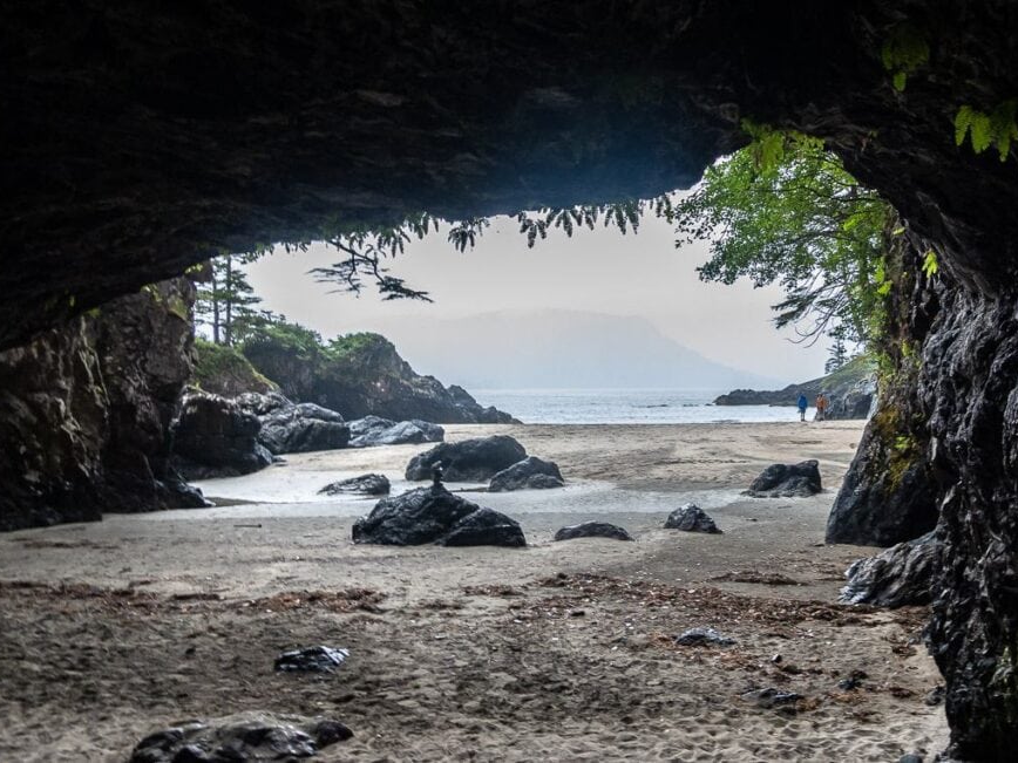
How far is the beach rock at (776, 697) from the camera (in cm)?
474.6
